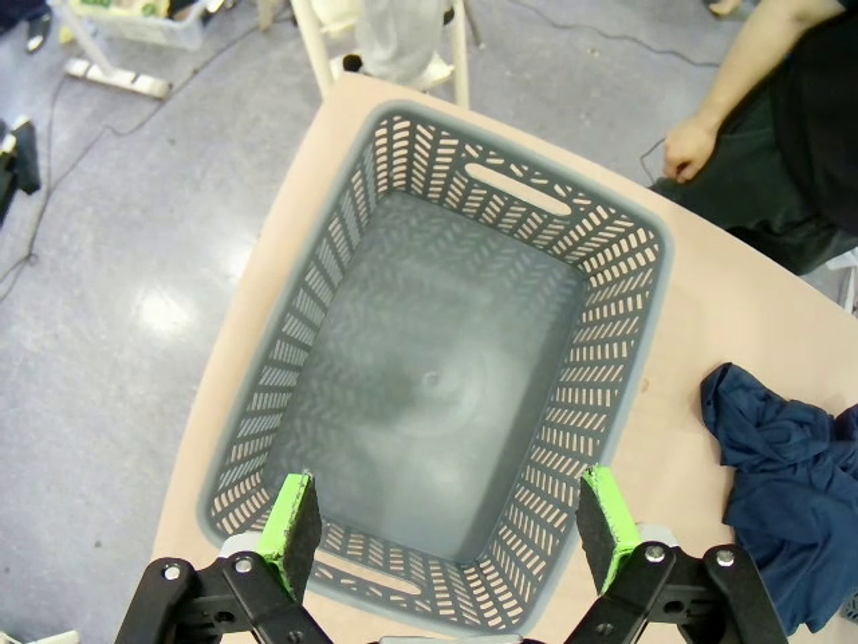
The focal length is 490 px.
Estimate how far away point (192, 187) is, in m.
1.255
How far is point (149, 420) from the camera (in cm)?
117.8
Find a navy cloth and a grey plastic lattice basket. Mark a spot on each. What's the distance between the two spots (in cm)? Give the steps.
Navy cloth: pixel (791, 515), depth ≈ 36.5 cm
Grey plastic lattice basket: pixel (445, 369), depth ≈ 40.2 cm
Difference across the image ≈ 38.3 cm
Depth difference = 40.2 - 36.5 = 3.7 cm
Straight-line distance = √(difference across the image² + depth difference²) = √(38.3² + 3.7²) = 38.5 cm
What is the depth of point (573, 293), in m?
0.419
